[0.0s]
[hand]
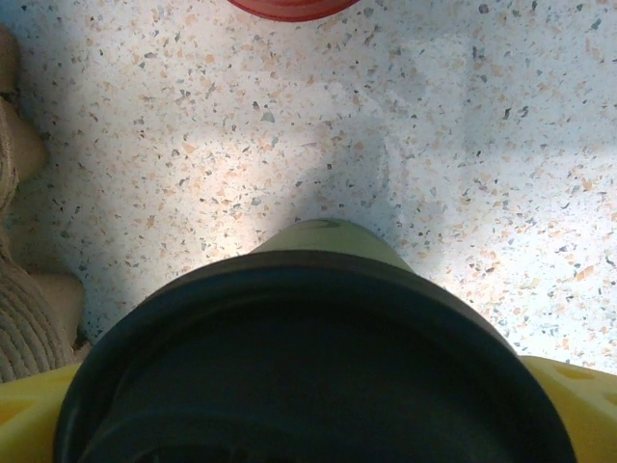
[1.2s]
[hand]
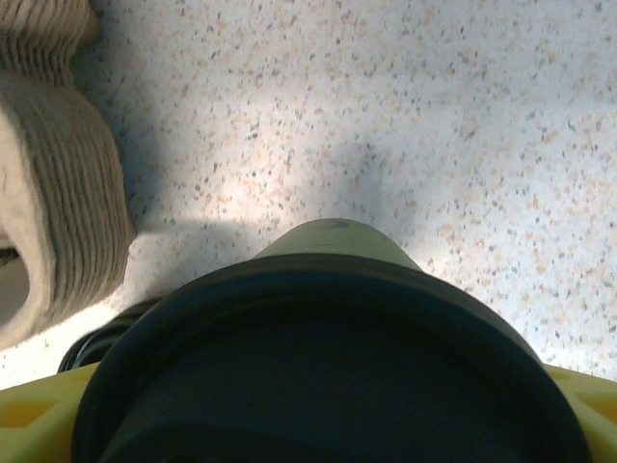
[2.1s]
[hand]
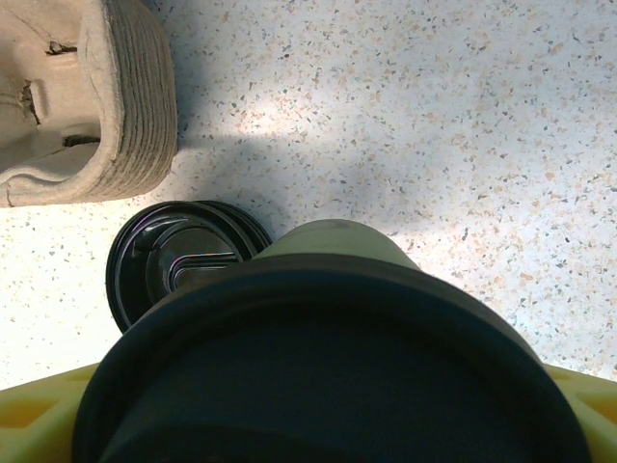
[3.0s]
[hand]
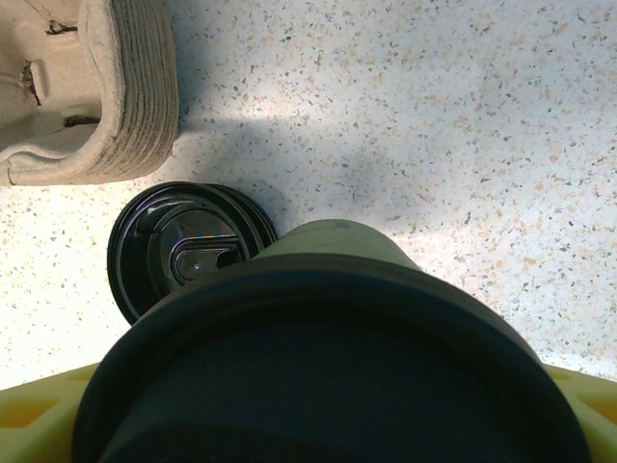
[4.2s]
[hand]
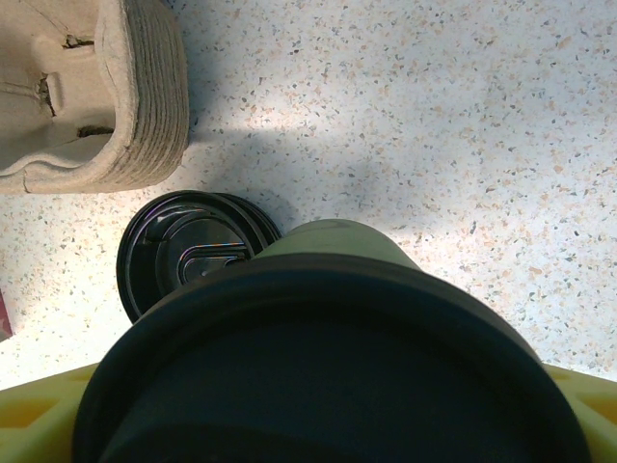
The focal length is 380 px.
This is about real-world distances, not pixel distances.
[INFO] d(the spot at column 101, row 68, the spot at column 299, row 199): 12.6 centimetres
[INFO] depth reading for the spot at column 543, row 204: 22.0 centimetres
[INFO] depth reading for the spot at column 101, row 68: 15.4 centimetres
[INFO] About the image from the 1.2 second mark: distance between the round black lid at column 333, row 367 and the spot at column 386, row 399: 0.8 centimetres
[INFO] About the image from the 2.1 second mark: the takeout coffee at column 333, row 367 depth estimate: 5.5 centimetres
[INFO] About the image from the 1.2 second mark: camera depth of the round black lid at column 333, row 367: 5.4 centimetres
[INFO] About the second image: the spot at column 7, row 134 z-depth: 11.7 centimetres
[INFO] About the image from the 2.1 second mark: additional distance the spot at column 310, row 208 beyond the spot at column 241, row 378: 18.3 centimetres
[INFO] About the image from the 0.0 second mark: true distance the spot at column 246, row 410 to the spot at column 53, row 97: 17.4 centimetres
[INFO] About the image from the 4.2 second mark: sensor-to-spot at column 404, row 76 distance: 22.2 centimetres
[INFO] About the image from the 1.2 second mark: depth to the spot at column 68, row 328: 23.5 centimetres
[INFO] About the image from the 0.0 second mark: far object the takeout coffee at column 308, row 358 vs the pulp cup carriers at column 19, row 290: the pulp cup carriers
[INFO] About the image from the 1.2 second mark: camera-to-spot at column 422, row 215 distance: 20.2 centimetres
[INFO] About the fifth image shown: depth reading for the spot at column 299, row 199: 24.1 centimetres
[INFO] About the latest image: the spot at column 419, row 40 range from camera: 21.8 centimetres
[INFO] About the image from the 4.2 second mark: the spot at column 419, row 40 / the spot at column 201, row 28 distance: 13.4 centimetres
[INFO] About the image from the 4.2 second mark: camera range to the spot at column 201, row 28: 23.6 centimetres
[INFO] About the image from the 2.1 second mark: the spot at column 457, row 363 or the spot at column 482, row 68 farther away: the spot at column 482, row 68
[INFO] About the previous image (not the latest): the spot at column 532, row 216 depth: 22.2 centimetres
